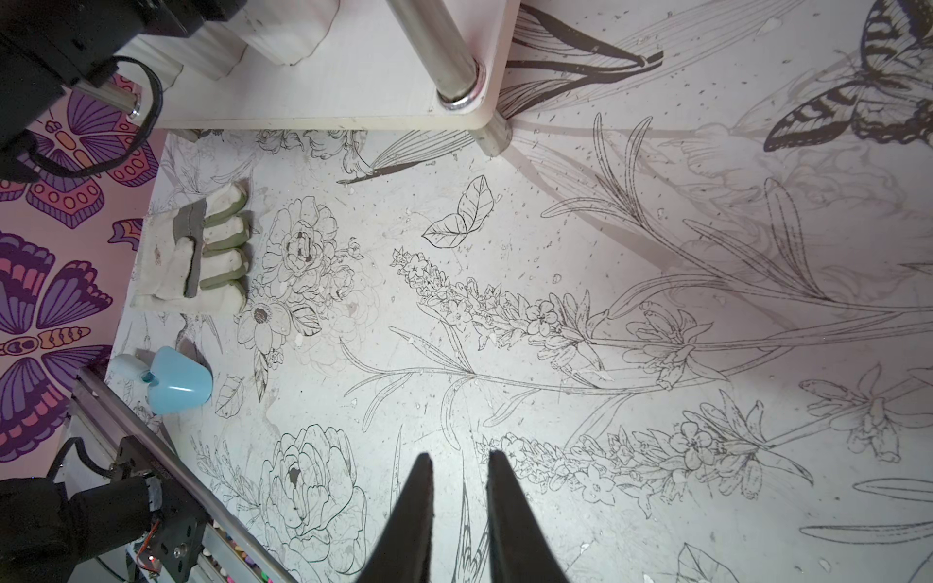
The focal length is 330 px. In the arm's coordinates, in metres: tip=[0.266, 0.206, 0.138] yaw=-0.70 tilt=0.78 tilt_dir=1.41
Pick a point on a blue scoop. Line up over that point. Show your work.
Blue scoop: at (180, 381)
Where the gripper would land: (551, 407)
Offset right in the image ≈ -0.411 m
Offset up in the image ≈ -0.002 m
Image right, in the arm's axes = (cos(yaw), sin(yaw)) = (cos(-0.70), sin(-0.70)) = (0.765, -0.644)
Image up, in the arm's axes = (-sin(yaw), cos(yaw)) = (0.644, 0.765)
Move = offset right × image right + offset up × image up = -0.411 × (0.765, -0.644) + (-0.002) × (0.644, 0.765) = (-0.316, 0.263) m
New position = tip + move = (0.266, 0.206) + (-0.316, 0.263) = (-0.050, 0.469) m
Distance to move = √((-0.316)² + 0.263²) = 0.411 m
Lined up before the move (within 0.02 m)? 0.411 ≥ 0.02, so no
